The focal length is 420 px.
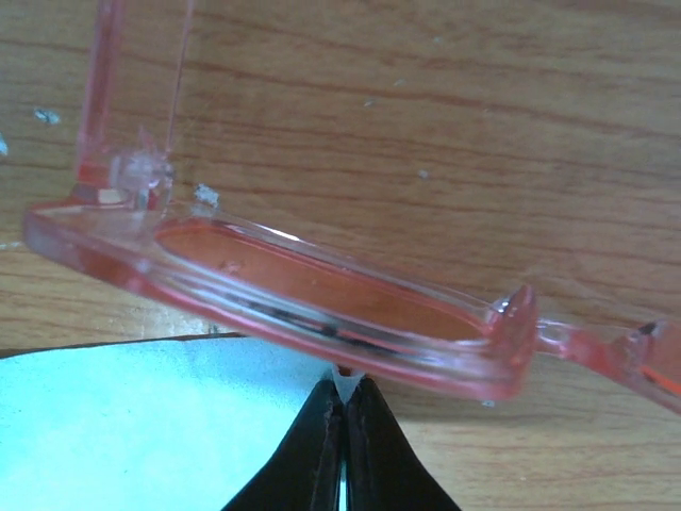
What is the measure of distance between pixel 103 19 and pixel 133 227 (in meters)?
0.038

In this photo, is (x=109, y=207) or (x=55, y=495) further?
(x=55, y=495)

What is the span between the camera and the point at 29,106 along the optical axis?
0.081 meters

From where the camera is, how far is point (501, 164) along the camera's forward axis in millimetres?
75

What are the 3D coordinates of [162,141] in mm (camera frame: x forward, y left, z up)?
(81, 35, 22)

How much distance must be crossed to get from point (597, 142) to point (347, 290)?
0.177ft

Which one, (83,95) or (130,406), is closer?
(83,95)

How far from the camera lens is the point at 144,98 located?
0.257 feet

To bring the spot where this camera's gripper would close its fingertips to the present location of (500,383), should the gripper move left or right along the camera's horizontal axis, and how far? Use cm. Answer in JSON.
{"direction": "right", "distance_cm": 3.3}

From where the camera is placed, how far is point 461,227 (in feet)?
0.263

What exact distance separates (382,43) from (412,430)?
0.083 metres

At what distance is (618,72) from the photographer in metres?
0.068

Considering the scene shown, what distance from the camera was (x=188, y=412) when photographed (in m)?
0.102

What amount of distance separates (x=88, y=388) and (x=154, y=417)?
0.018m

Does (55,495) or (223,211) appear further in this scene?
(55,495)

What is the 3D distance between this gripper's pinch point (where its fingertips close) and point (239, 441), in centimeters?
3.2

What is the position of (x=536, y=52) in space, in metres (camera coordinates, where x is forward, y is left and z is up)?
(0.069, -0.033, 0.034)

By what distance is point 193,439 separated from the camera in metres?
0.105

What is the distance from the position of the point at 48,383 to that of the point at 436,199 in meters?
0.104

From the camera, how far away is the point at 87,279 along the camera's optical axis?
93 millimetres

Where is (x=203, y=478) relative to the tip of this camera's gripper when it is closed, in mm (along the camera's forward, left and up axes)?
(14, 38, -27)

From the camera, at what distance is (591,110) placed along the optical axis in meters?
0.071

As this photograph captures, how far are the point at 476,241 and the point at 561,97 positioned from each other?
0.029m

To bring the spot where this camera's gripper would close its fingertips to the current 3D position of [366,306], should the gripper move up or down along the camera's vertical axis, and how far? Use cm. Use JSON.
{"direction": "up", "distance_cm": 2.1}

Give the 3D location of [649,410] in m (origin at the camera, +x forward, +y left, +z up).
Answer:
(0.089, -0.067, -0.034)
